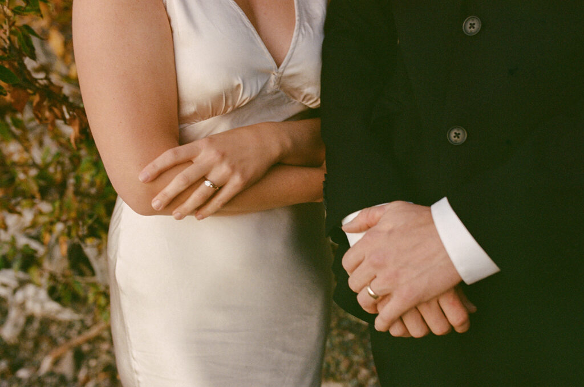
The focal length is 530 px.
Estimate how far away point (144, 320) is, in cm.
84.6
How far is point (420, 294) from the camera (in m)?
0.614
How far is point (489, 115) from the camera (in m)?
0.628
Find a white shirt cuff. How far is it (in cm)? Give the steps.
Position in the image: (461, 245)
Edge pixels: (434, 203), (483, 277)
Apparent span = √((483 - 434)² + (277 - 203)²) = 89 px
Real span ≈ 10.0 cm
Distance = focal length · real span / apparent span = 530 · 10.0 / 89 = 59.6 cm
